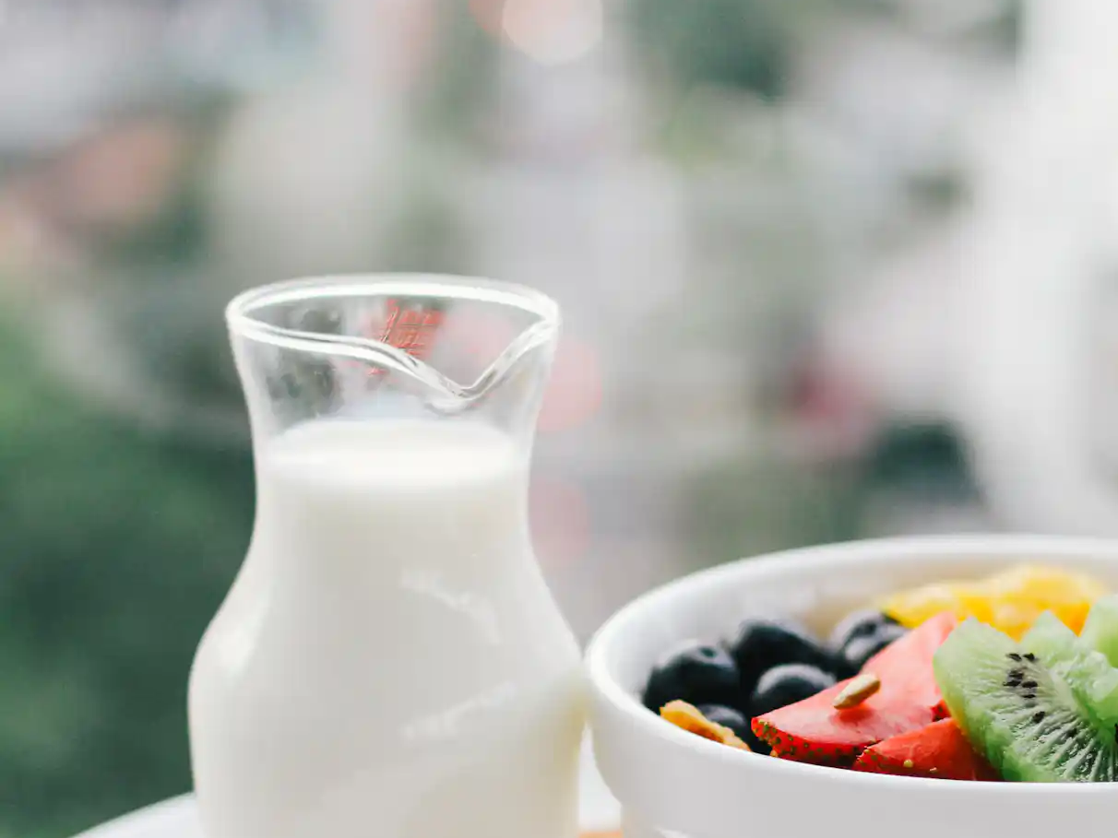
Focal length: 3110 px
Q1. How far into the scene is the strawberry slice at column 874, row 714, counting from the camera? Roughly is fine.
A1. 47 cm.

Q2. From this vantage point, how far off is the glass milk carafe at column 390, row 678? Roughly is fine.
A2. 48 cm.

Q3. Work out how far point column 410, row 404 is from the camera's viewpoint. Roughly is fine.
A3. 48 cm.

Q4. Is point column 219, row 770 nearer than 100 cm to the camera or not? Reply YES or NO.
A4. YES.

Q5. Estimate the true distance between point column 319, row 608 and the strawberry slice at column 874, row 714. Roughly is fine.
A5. 9 cm.

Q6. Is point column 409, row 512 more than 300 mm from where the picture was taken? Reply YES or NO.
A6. YES.

